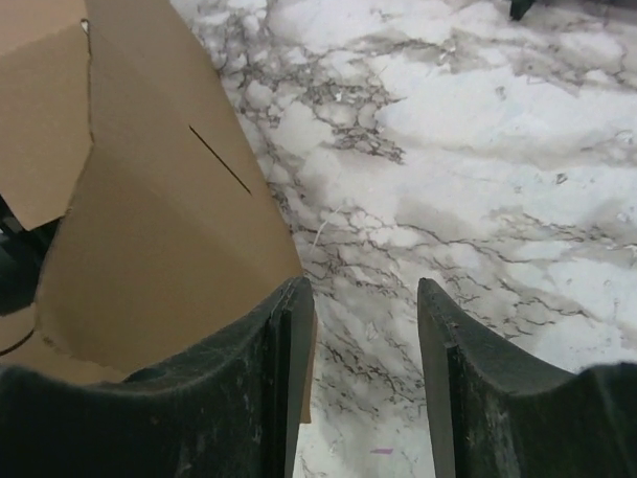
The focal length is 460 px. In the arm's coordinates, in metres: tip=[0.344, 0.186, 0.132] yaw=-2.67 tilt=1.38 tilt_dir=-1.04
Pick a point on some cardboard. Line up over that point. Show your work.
Cardboard: at (78, 95)
Spot straight below the gripper: (443, 361)
Offset right in the image ≈ -0.095 m
Offset up in the image ≈ 0.071 m
Image right, in the arm's axes = (cos(yaw), sin(yaw)) = (cos(-2.67), sin(-2.67)) = (-0.891, -0.454)
Image up, in the arm's axes = (-sin(yaw), cos(yaw)) = (0.454, -0.891)
Move = offset right × image right + offset up × image up = -0.095 × (-0.891, -0.454) + 0.071 × (0.454, -0.891) = (0.117, -0.020) m
New position = tip + move = (0.344, 0.186) + (0.117, -0.020) = (0.461, 0.166) m
Length of the move = √(0.117² + (-0.020)²) = 0.119 m
Already lined up (within 0.02 m)? 0.119 ≥ 0.02, so no
